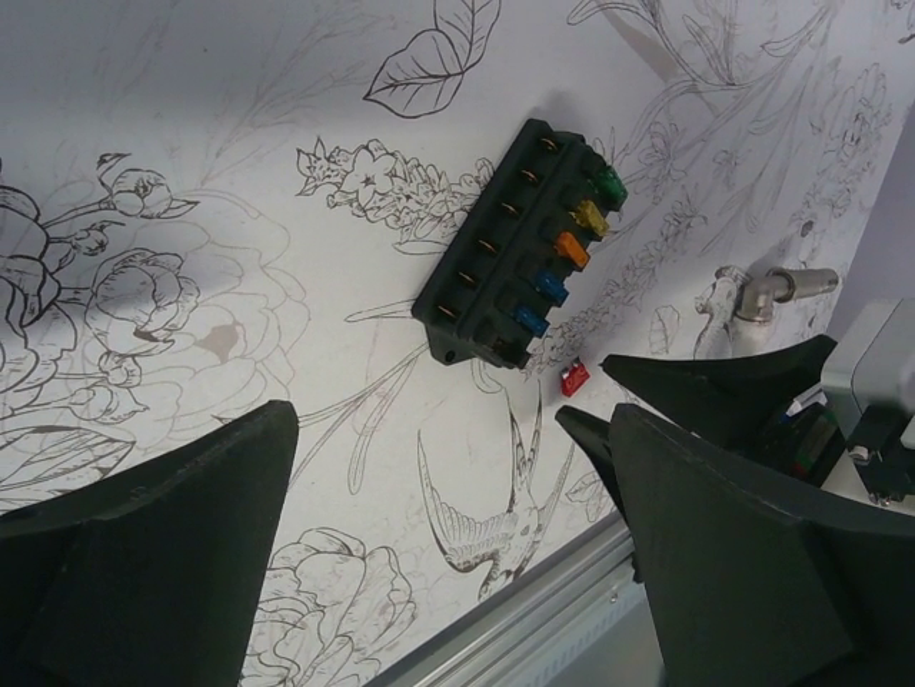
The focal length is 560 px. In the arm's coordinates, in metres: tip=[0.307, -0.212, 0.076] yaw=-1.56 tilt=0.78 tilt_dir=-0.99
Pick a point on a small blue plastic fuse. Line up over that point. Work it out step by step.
Small blue plastic fuse: pixel (525, 315)
Spot straight below the gripper: (312, 324)
Gap right in the image ≈ 0.071 m
Gap up in the image ≈ -0.005 m
Image right, in the arm's axes = (cos(yaw), sin(yaw)) = (cos(-1.56), sin(-1.56)) = (0.011, -1.000)
Image up, in the arm's axes = (-sin(yaw), cos(yaw)) = (1.000, 0.011)
Move = gap right × image right + gap up × image up = 0.071 × (0.011, -1.000) + (-0.005) × (1.000, 0.011) = (-0.004, -0.071) m
Goal = tip + move = (0.307, -0.212) + (-0.004, -0.071) = (0.303, -0.283) m
Distance to move = √((-0.004)² + (-0.071)²) = 0.071 m
Lined up already (within 0.02 m)? 0.071 ≥ 0.02, so no
